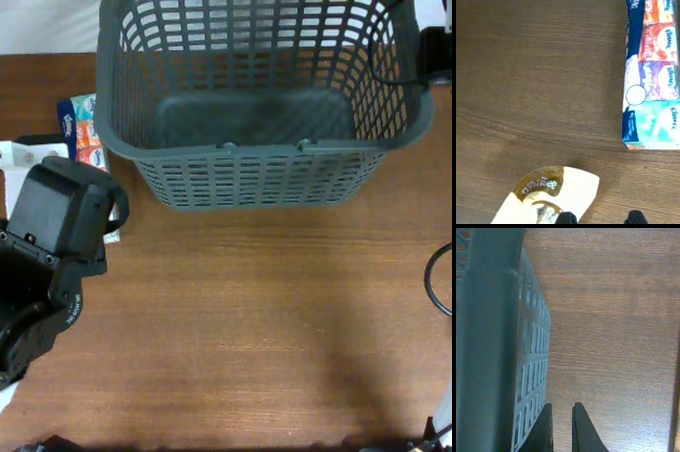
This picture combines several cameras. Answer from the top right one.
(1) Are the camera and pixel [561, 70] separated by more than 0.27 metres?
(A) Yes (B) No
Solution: (A)
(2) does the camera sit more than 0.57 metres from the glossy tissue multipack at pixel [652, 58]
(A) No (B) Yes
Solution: (A)
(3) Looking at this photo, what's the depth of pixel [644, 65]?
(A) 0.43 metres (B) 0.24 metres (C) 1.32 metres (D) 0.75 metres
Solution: (A)
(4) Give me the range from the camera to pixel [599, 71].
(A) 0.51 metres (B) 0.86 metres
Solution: (A)
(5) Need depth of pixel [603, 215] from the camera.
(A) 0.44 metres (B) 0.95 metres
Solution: (A)
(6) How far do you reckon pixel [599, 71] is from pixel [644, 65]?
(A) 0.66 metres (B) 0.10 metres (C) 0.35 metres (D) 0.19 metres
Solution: (B)
